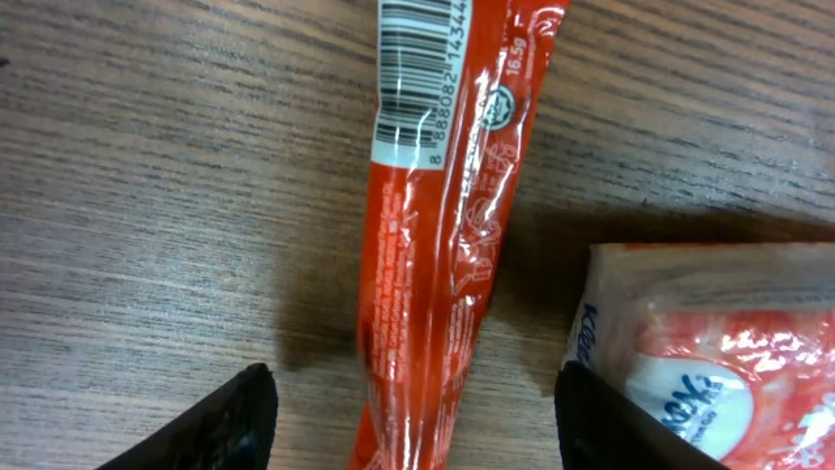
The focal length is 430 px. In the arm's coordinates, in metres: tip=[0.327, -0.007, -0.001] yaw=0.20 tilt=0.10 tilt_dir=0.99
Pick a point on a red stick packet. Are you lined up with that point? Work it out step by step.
Red stick packet: at (465, 47)
Where the gripper would land: (414, 386)
Offset right in the image ≈ 0.009 m
Offset up in the image ≈ 0.070 m
Image right, in the arm's axes = (cos(yaw), sin(yaw)) = (cos(0.20), sin(0.20)) = (0.980, 0.199)
Image up, in the arm's axes = (-sin(yaw), cos(yaw)) = (-0.199, 0.980)
Move = offset right × image right + offset up × image up = 0.009 × (0.980, 0.199) + 0.070 × (-0.199, 0.980) = (-0.005, 0.070) m
Goal = tip + move = (0.327, -0.007) + (-0.005, 0.070) = (0.322, 0.063) m
Length of the move = √((-0.005)² + 0.070²) = 0.070 m
Lined up (within 0.02 m)? 0.070 ≥ 0.02, so no
